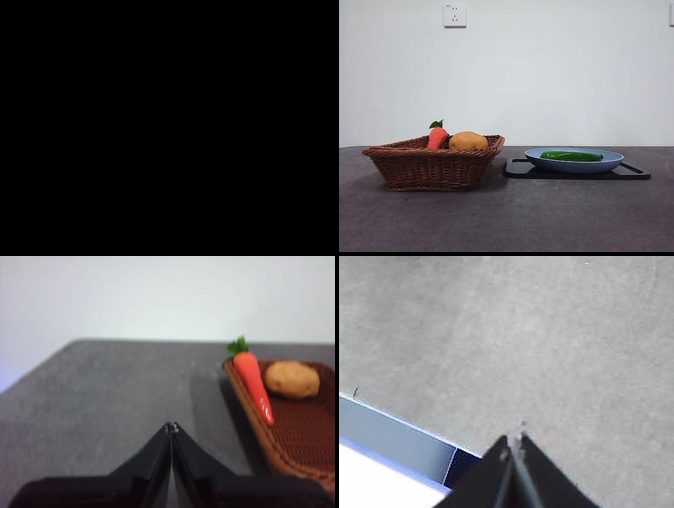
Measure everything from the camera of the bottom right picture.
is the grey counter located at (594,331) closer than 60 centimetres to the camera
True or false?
True
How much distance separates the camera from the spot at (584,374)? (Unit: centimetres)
38.3 centimetres
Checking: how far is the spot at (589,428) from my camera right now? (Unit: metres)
0.378 metres
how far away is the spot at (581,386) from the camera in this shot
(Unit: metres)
0.384 metres
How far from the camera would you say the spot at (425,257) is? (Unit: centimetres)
44.7 centimetres
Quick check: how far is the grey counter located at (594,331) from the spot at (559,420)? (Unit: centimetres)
7.4 centimetres
